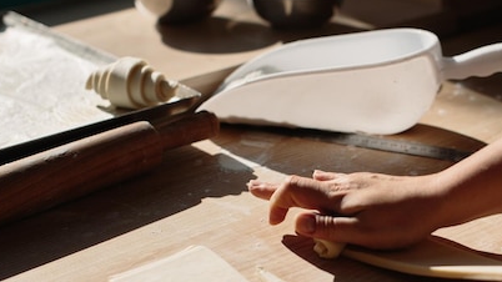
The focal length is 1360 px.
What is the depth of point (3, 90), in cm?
146.9
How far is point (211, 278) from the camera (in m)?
1.142
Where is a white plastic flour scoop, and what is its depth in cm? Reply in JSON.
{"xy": [356, 79], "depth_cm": 138.4}
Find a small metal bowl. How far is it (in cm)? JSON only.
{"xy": [295, 5], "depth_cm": 170.3}
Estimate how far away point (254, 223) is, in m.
1.254
